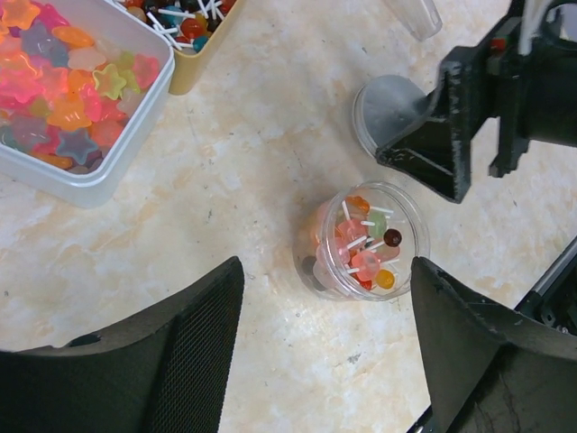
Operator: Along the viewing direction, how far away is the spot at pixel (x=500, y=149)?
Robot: around 9.2 inches
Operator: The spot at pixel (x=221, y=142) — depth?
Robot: around 11.7 inches
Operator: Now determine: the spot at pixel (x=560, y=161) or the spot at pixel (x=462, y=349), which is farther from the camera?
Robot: the spot at pixel (x=560, y=161)
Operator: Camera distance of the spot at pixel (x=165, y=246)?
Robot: around 10.6 inches
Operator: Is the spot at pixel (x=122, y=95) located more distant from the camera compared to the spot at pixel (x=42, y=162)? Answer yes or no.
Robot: yes
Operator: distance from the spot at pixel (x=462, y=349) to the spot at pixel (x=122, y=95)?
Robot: around 9.6 inches
